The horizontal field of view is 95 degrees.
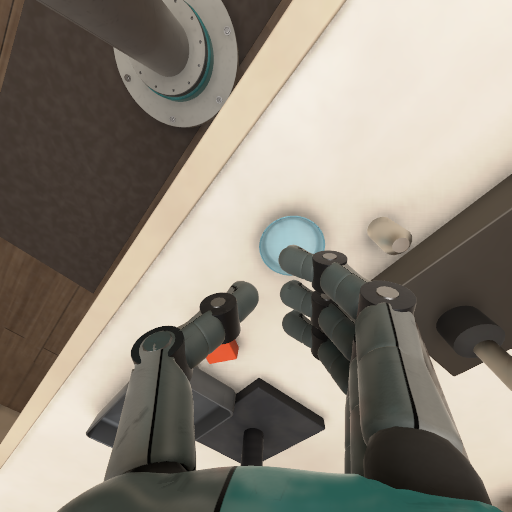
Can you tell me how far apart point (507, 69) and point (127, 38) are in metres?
0.726

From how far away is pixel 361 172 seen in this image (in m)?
0.184

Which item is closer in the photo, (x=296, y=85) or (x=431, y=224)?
(x=296, y=85)

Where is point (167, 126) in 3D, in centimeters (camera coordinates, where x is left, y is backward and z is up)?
(39.2, -103.2, 57.3)

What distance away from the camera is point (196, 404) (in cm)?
32.6

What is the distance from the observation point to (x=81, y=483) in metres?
0.470

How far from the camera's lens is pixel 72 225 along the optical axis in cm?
127.3

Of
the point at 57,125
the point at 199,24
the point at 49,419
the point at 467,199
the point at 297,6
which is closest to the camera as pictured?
the point at 297,6

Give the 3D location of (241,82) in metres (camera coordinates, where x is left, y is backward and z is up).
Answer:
(0.010, -0.160, 0.119)

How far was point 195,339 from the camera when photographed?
3.41 inches

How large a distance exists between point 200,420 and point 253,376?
0.120m

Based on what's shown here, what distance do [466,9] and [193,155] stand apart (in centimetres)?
19.4

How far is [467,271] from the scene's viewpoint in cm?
18.3

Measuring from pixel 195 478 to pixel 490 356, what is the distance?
8.75 inches

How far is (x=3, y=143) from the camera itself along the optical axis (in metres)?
1.108

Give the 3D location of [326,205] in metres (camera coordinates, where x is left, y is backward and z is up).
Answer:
(-0.060, -0.197, 0.043)

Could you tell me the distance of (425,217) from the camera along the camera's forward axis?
0.644 feet

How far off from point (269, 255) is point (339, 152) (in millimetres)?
100

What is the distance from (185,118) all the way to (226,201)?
3.219 ft

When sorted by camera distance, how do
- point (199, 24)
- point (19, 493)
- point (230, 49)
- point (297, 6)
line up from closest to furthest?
point (297, 6)
point (19, 493)
point (199, 24)
point (230, 49)

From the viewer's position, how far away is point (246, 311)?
10.8 centimetres

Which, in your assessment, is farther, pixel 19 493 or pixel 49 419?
pixel 19 493

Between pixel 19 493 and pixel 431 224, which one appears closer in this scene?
pixel 431 224
